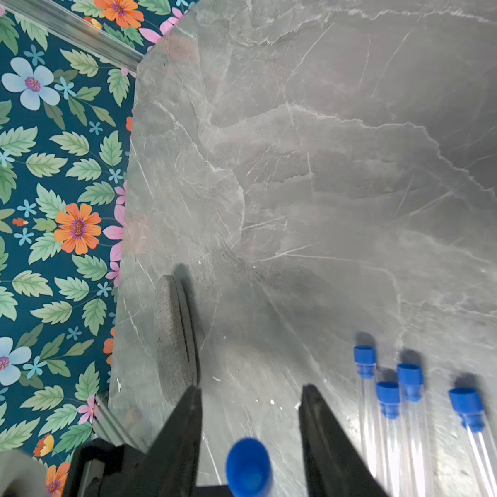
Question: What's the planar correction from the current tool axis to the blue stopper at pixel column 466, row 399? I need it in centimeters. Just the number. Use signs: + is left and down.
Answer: (-13.4, 6.6)

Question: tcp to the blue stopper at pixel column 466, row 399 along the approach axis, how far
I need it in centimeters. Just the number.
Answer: 4.9

